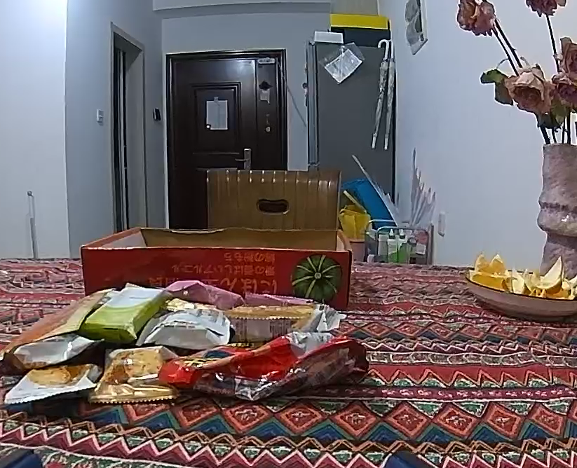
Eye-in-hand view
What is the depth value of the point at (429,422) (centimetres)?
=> 32.4cm
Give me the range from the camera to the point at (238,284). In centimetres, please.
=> 60.4cm
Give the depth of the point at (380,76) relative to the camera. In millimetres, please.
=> 3273mm
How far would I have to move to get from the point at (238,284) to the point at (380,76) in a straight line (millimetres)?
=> 2962mm
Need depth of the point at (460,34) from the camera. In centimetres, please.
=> 180.0cm
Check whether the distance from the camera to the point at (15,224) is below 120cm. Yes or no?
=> no
